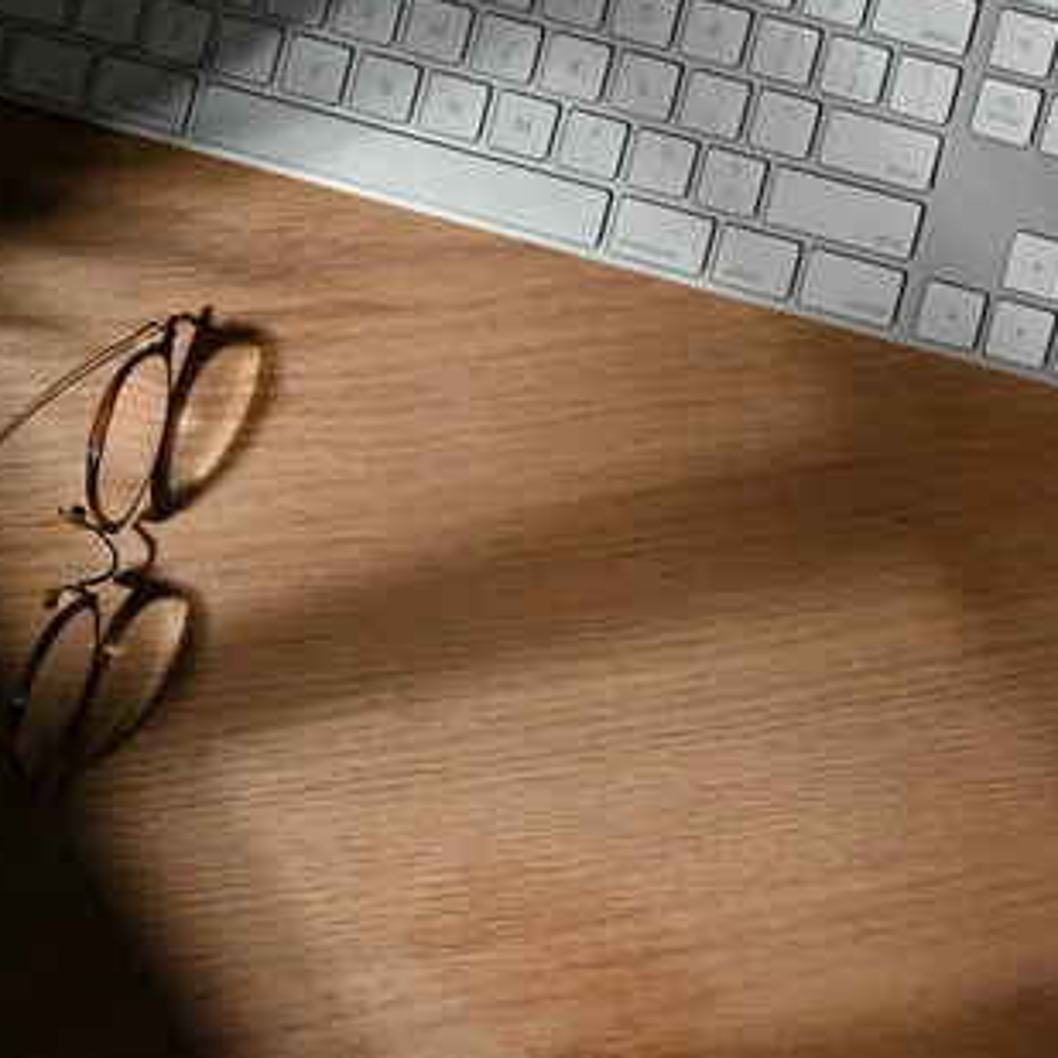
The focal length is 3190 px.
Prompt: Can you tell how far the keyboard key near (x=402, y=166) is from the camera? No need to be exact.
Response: 84 cm

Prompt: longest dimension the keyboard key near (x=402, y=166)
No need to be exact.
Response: 11 cm

